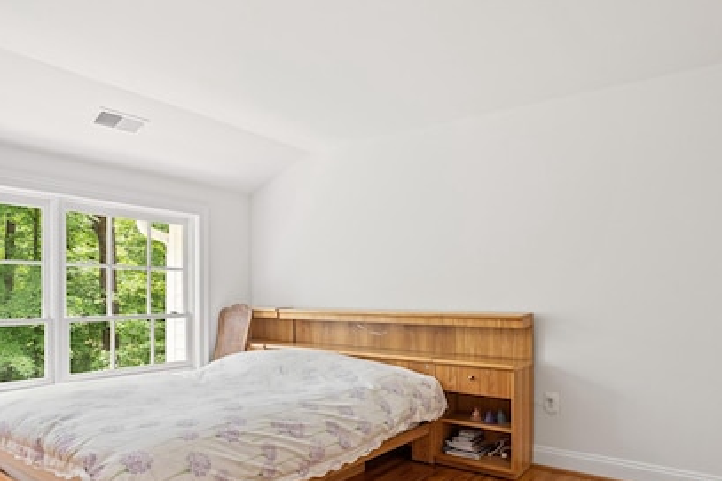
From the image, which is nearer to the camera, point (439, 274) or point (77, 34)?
point (77, 34)

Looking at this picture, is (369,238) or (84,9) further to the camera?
(369,238)

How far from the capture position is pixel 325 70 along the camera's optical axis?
3.17m

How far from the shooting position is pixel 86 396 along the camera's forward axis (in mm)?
2571

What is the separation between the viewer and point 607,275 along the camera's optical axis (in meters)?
3.16

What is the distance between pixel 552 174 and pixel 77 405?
295 centimetres

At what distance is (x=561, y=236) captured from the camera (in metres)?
3.34

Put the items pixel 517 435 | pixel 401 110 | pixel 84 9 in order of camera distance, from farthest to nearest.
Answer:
1. pixel 401 110
2. pixel 517 435
3. pixel 84 9

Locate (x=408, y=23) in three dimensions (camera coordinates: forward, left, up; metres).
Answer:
(2.66, -0.23, 1.03)

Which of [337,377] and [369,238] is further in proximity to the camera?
[369,238]

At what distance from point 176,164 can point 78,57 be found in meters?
1.38

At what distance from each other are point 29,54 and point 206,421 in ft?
7.03

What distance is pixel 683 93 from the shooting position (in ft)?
9.90

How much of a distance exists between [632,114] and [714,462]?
199 centimetres

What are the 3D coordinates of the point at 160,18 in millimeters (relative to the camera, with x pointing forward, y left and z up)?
(2577, 927, 1016)

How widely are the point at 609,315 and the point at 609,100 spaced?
4.20ft

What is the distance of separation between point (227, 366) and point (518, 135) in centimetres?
243

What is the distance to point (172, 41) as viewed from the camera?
9.15 ft

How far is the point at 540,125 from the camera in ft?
11.4

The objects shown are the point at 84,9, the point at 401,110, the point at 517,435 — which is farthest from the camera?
the point at 401,110

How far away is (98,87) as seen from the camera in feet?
10.6

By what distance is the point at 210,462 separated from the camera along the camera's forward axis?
1.96 meters

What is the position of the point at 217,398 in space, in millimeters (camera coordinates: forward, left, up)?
(2637, 726, -803)
